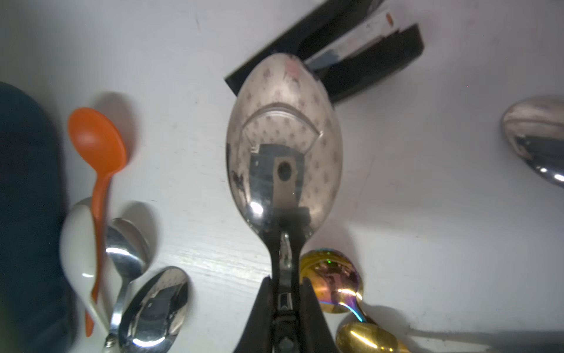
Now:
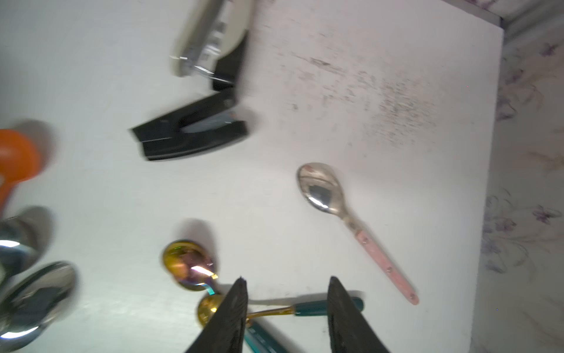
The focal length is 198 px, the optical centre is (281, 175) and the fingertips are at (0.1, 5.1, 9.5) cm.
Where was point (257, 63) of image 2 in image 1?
out of view
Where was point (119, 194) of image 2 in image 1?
[222, 179]
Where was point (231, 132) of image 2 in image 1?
[394, 52]
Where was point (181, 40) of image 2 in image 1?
out of view
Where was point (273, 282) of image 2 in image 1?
[455, 310]
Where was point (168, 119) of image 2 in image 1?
[282, 49]
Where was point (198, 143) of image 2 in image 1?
[340, 84]
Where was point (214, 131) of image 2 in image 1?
[363, 57]
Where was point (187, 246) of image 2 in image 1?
[326, 258]
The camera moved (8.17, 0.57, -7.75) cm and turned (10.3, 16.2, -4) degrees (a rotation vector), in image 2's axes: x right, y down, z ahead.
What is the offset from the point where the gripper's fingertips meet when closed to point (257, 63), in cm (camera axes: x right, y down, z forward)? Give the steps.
Match in image 1: out of view, so can't triangulate
Depth ≈ 23.5 cm
Right of the camera ≈ -2.9 cm
Down from the camera ≈ -12.4 cm
From the fingertips = (right, down, depth) - fingertips = (-2.9, -12.4, 23.5) - (0.1, 5.1, 9.5) = (-3.0, -17.5, 14.0) cm
Between the fingers? no
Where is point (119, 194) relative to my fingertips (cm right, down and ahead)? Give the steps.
Match in image 1: (222, 179)
Lens distortion: small
With the camera's turn undone = (222, 179) rotated by (-10.3, -16.2, 4) degrees = (150, 211)
Shift in x = 150 - 119 = 31 px
Pixels from centre = 150 - 281 = -131 px
Depth = (focal length · move right - pixels from centre · move ahead) / shift = (198 · 8.17 - (-131) · (-7.75)) / 31 = (1617.66 - 1015.25) / 31 = 602.41 / 31 = 19.4 cm
Right of the camera ≈ -16.0 cm
Down from the camera ≈ 1.7 cm
From the fingertips = (right, down, depth) - fingertips = (-16.0, 1.7, 19.4) - (0.1, 5.1, 9.5) = (-16.1, -3.4, 9.9) cm
Between the fingers? no
